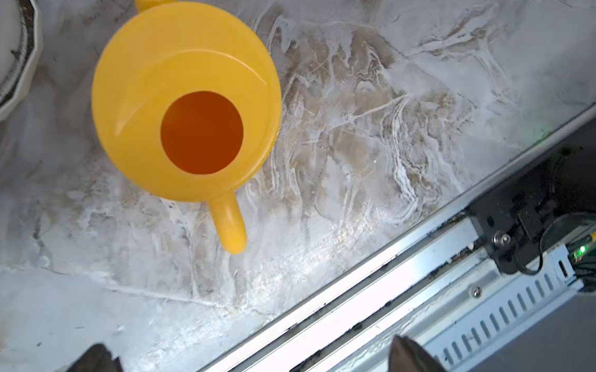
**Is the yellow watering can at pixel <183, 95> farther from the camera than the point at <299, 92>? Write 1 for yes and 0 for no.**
0

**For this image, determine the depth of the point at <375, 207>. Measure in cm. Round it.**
33 centimetres.

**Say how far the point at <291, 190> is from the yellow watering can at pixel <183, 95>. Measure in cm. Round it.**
16 centimetres.

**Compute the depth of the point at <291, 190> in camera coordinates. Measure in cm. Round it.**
30 centimetres.

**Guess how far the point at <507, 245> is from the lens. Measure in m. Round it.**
0.35 metres.

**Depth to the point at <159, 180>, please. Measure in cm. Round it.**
16 centimetres.

